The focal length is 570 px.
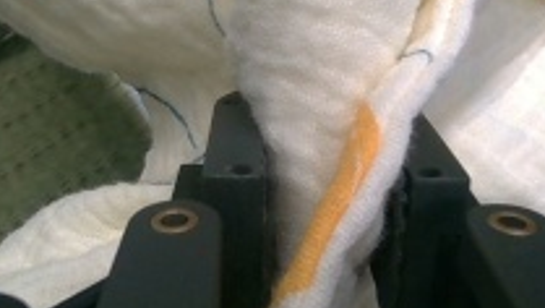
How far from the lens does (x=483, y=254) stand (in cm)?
7.2

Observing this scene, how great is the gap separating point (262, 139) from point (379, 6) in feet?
0.095

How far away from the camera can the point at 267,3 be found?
0.303ft

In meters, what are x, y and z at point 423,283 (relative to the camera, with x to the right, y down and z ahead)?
(0.023, 0.020, 0.087)

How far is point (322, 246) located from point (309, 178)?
0.013 m

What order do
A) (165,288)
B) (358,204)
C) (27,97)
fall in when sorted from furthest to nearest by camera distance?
(27,97)
(358,204)
(165,288)

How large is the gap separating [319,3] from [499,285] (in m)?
0.049

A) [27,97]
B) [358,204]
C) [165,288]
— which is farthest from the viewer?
[27,97]

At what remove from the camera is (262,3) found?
0.093 meters

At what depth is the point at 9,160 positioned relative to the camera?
0.313 m

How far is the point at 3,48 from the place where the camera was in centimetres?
34.1

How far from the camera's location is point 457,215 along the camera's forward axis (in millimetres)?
84

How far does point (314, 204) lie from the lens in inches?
3.68

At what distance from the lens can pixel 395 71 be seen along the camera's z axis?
0.292 feet

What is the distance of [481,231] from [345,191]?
2.0 centimetres

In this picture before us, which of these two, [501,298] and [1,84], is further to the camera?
[1,84]

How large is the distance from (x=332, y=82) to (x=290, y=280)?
3.2cm

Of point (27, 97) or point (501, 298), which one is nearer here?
point (501, 298)

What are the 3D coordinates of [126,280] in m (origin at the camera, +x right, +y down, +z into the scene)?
(-0.017, 0.015, 0.065)

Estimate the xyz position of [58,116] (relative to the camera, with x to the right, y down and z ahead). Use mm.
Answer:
(-123, -22, 325)

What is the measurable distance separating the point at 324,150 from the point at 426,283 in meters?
0.026

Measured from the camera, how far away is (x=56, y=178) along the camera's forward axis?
1.017 ft
